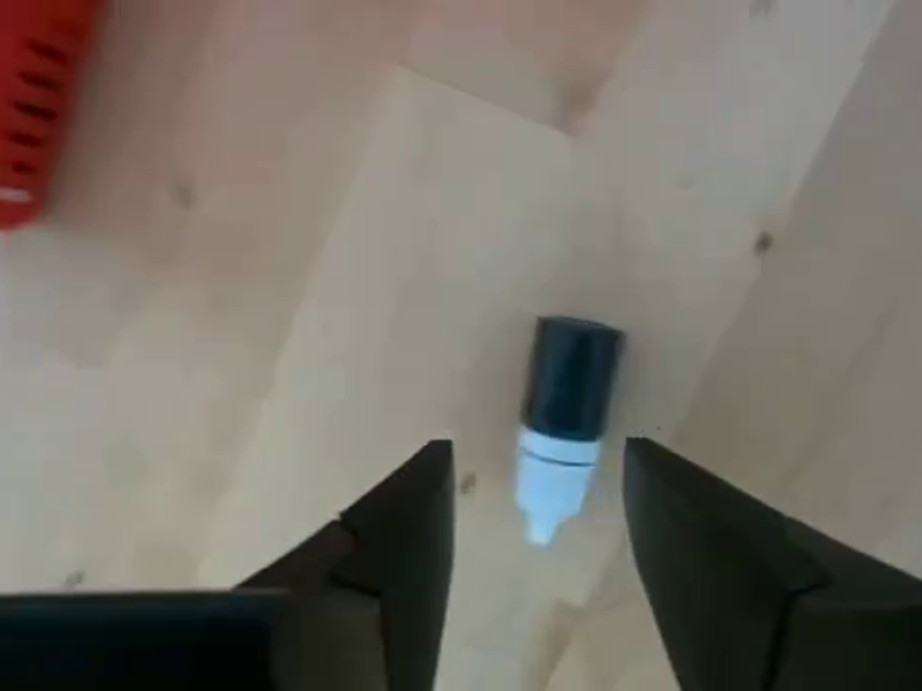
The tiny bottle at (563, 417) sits 124 mm from the camera.
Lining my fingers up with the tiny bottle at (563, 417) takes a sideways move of 7 mm right.
